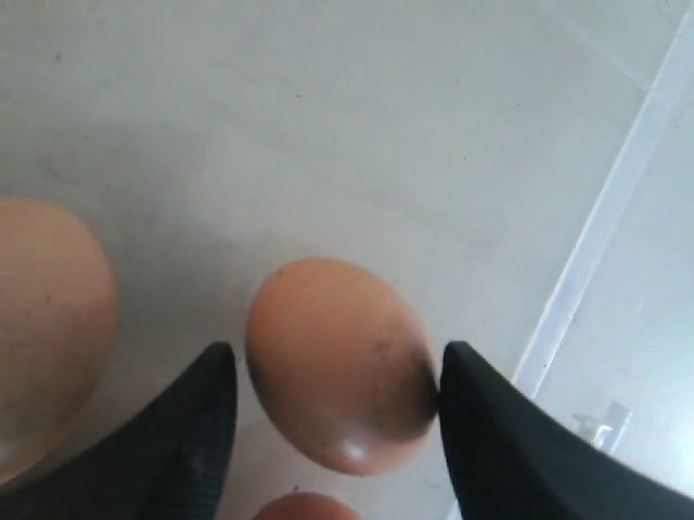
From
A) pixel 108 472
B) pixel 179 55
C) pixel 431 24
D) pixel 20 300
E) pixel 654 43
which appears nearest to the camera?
pixel 108 472

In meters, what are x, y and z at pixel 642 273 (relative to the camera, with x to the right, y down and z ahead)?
(0.111, 0.013, 0.201)

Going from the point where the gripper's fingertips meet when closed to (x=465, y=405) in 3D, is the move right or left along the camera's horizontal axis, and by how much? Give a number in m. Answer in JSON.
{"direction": "right", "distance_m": 0.021}

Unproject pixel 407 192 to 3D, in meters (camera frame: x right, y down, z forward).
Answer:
(0.019, -0.014, 0.161)

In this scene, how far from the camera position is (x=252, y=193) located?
145 millimetres

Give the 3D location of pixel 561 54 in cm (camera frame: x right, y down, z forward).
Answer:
(7.0, -5.9, 17.5)

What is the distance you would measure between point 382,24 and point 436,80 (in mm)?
23

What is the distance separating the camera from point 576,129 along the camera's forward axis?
0.594ft

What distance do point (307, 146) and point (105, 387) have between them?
82 millimetres

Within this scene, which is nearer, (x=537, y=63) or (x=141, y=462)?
(x=141, y=462)

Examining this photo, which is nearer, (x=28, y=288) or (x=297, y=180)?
(x=28, y=288)

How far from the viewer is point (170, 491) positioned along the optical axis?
0.214ft

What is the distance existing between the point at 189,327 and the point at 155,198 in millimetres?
35

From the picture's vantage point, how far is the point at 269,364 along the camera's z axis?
10.9 centimetres

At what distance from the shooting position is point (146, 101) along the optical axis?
132 millimetres

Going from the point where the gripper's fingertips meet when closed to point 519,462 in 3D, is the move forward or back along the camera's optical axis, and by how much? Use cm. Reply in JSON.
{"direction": "back", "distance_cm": 4.4}

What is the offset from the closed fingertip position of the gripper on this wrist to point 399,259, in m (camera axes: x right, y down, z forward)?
(0.017, -0.025, 0.044)

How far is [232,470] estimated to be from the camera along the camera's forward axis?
7.2 centimetres

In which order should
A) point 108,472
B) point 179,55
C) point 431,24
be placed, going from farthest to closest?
point 431,24 → point 179,55 → point 108,472

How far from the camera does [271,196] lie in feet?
0.481

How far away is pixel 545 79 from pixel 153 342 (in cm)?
14.3

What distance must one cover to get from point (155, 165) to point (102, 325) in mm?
46

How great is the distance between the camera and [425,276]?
0.168m

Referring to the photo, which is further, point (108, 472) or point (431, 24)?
point (431, 24)

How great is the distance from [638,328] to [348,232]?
125mm

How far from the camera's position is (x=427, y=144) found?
0.162 metres

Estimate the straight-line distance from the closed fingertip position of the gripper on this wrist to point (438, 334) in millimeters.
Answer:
61
